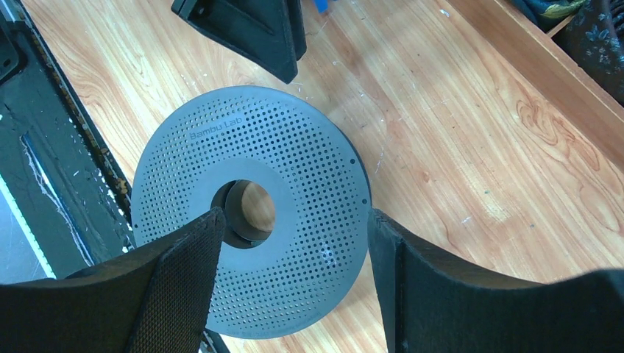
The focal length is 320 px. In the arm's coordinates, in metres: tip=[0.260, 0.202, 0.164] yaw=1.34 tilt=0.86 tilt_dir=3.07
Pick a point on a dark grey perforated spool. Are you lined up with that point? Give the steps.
Dark grey perforated spool: at (246, 134)
Spot straight below the gripper: (322, 199)
Offset right in the picture ~ -0.060 m
Offset up in the picture ~ 0.050 m
Picture right, in the arm's axes = (cos(yaw), sin(yaw)) = (cos(1.34), sin(1.34)) = (0.229, 0.973)
Picture up, in the arm's axes = (-sin(yaw), cos(yaw)) = (-0.973, 0.229)
Move = offset right * picture right + offset up * picture up = -0.060 * (0.229, 0.973) + 0.050 * (-0.973, 0.229) = (-0.062, -0.047) m
New position = tip + move = (0.260, 0.202) + (-0.062, -0.047) = (0.198, 0.155) m
Distance to move = sqrt((-0.062)**2 + (-0.047)**2) = 0.078 m
Lined up (within 0.02 m)? 0.078 >= 0.02, so no
